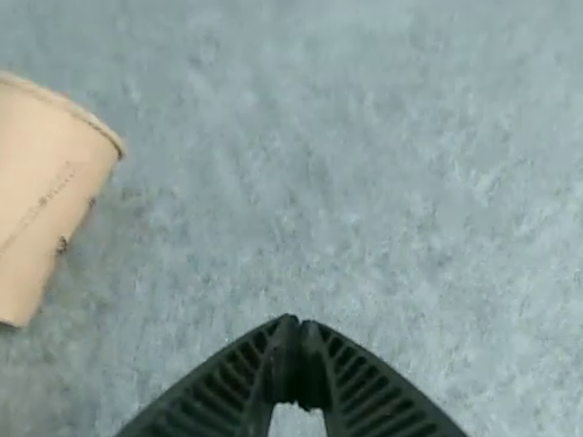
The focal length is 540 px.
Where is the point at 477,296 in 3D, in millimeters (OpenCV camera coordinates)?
(91, 38, 260)

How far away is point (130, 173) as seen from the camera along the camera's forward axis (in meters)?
0.28

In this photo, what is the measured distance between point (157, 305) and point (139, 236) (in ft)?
0.12

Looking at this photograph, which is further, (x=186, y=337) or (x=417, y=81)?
(x=417, y=81)

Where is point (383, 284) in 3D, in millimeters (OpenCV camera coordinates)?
(45, 32, 262)

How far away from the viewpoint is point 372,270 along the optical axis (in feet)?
0.87

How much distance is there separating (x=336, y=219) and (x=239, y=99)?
3.40 inches

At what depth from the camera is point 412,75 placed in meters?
0.30

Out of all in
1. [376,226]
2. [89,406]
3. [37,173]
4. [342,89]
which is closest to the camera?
[37,173]

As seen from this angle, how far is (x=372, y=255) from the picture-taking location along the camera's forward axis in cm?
26.7

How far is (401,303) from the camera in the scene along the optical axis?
259 mm

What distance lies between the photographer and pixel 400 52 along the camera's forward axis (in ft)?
1.02

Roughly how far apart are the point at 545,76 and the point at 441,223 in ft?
0.38

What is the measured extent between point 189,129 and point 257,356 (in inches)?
7.88

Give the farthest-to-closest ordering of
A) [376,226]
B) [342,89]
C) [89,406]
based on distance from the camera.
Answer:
1. [342,89]
2. [376,226]
3. [89,406]

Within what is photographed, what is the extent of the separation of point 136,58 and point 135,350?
6.24 inches

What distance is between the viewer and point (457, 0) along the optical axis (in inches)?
12.76

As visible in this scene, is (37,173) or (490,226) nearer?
(37,173)

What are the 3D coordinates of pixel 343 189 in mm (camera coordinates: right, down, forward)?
(27, -15, 280)

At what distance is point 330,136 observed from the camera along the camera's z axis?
11.46 inches

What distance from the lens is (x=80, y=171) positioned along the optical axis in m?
0.23

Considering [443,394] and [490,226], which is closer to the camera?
[443,394]

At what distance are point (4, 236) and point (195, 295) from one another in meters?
0.08
